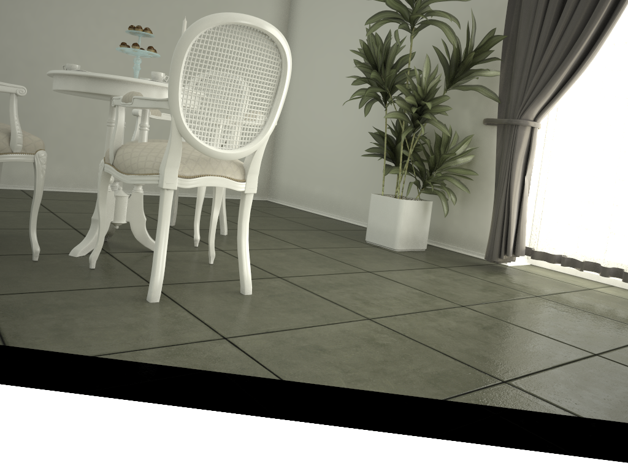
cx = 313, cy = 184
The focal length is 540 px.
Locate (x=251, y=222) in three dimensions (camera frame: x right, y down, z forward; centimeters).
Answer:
(-48, 30, 417)

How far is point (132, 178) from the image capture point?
2.04 m

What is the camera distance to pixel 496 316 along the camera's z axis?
2.32 meters

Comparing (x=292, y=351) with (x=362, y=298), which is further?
(x=362, y=298)

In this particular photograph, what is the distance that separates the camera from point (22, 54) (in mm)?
4396

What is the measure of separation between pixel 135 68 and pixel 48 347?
156cm

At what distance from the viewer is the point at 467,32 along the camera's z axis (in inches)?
137

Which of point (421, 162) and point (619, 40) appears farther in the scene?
point (421, 162)

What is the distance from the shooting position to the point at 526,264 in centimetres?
375

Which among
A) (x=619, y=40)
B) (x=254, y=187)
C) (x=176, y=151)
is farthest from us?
(x=619, y=40)

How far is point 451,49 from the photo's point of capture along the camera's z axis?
4.12 meters

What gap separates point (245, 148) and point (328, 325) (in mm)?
727

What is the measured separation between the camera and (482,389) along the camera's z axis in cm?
153

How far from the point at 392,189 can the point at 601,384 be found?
291 cm

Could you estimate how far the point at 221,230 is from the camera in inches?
138

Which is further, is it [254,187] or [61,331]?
[254,187]

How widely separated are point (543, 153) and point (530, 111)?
0.35 m

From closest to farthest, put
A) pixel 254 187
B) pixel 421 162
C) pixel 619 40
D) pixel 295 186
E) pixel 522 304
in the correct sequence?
pixel 254 187
pixel 522 304
pixel 619 40
pixel 421 162
pixel 295 186

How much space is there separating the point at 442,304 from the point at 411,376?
2.94ft

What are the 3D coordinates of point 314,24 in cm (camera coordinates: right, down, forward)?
(0, -162, 551)

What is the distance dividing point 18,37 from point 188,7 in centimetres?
153

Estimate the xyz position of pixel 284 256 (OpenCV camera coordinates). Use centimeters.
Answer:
(-16, 41, 305)

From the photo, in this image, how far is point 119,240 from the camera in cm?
296
